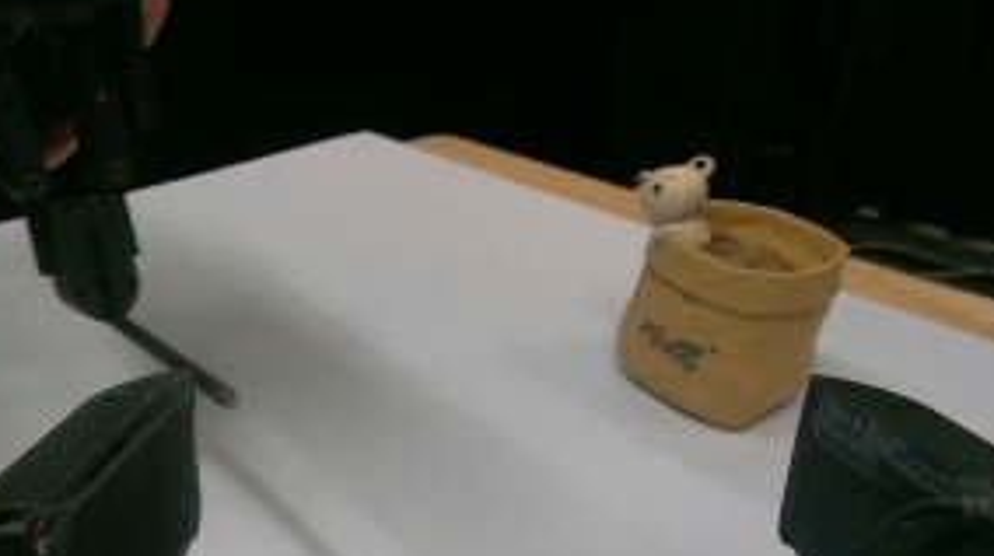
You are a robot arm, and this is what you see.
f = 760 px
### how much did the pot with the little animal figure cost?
can't tell from the photo

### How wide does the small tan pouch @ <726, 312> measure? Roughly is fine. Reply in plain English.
The small tan pouch @ <726, 312> is roughly 3 in across.

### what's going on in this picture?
a tan sack-shaped pot with a little white animal figure on its rim sits on a white surface, while a dark gripper on the left holds a thin dark stick.

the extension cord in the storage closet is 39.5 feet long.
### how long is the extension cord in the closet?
39.5 feet

